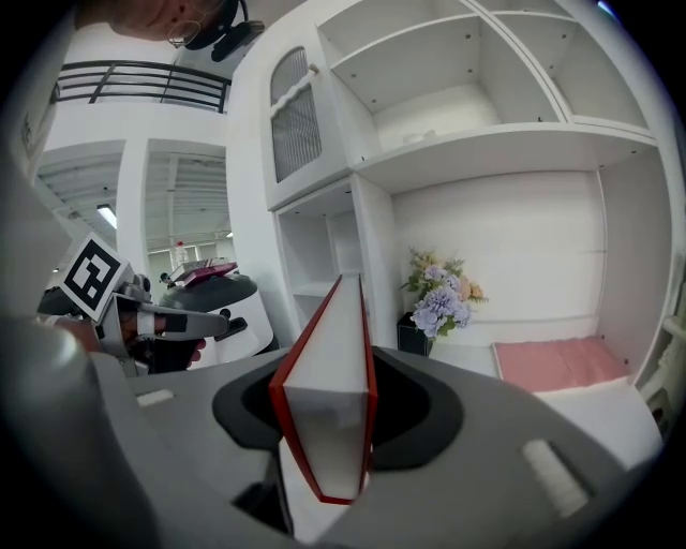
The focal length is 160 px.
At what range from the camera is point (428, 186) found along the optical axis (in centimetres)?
40.3

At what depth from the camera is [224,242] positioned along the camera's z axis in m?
4.003

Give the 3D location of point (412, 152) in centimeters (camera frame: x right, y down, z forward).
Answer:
(11.6, -19.4, 22.1)

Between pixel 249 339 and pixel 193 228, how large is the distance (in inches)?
170.83

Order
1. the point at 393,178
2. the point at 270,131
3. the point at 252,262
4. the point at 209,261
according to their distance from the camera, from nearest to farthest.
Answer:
the point at 393,178 < the point at 270,131 < the point at 209,261 < the point at 252,262

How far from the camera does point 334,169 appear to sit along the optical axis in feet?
0.943

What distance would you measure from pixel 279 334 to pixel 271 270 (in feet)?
1.527

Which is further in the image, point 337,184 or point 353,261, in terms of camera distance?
point 353,261

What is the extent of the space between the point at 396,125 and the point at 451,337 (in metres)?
0.691

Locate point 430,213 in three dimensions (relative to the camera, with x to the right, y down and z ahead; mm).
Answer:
(257, -164, 423)

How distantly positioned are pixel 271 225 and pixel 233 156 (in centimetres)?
94.1

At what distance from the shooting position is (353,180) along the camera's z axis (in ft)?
0.960

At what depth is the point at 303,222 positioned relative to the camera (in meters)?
0.522

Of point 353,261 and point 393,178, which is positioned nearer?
point 393,178

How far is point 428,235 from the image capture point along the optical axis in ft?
1.440

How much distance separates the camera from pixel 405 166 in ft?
0.898

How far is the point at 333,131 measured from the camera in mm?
270

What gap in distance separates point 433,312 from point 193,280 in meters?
0.839

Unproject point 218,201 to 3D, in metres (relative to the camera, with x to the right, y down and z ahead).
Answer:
(-2.410, -1.351, 2.568)

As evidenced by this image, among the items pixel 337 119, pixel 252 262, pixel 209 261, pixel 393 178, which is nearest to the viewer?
pixel 337 119

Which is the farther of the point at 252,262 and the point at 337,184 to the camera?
the point at 252,262

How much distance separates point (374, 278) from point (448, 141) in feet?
0.898

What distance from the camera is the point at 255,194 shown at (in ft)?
2.981
